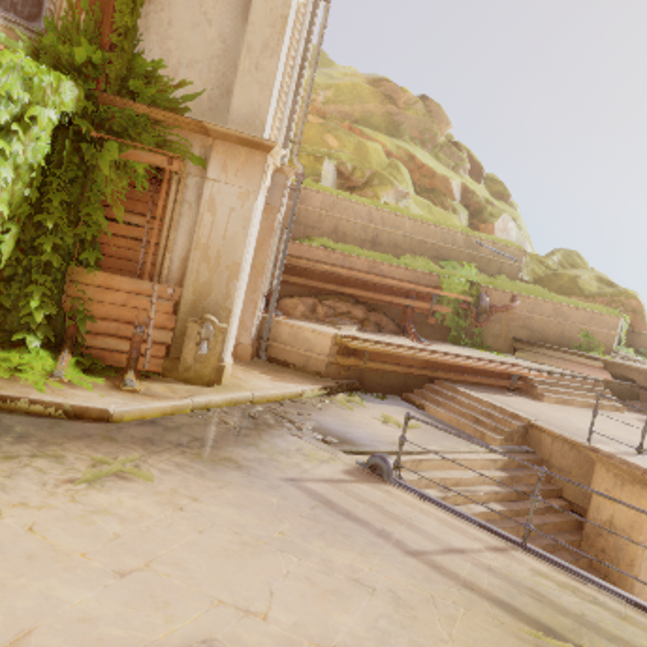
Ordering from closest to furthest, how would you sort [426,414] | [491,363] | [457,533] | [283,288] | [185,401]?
[457,533] < [185,401] < [426,414] < [491,363] < [283,288]

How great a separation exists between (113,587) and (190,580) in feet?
2.02

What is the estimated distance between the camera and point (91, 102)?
32.6ft

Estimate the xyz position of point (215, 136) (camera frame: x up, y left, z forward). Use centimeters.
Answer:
(328, 184, 1058)

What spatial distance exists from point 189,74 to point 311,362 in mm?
6653

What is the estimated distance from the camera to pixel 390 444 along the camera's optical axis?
1050 centimetres

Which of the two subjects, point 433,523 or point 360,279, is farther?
point 360,279

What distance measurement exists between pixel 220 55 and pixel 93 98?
2.32 meters

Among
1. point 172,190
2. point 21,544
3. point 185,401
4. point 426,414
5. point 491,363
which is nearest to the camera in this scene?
point 21,544

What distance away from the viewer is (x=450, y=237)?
1922cm

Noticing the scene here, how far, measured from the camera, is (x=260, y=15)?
1059 cm

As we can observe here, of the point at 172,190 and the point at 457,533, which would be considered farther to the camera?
the point at 172,190

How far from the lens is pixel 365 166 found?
877 inches

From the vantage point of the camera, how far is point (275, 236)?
1387cm

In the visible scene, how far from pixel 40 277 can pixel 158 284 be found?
1.84 metres

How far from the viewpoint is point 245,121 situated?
10.8m

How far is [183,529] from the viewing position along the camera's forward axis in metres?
6.08

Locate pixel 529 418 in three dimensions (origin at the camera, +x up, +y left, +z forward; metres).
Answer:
(-1.97, -4.34, 12.34)

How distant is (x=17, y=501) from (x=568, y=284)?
22.8 m

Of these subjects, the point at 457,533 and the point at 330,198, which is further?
the point at 330,198

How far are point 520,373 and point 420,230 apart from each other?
5.94 m

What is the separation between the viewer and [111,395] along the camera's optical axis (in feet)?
30.6

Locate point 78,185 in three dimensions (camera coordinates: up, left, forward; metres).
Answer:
(2.28, 3.97, 10.13)
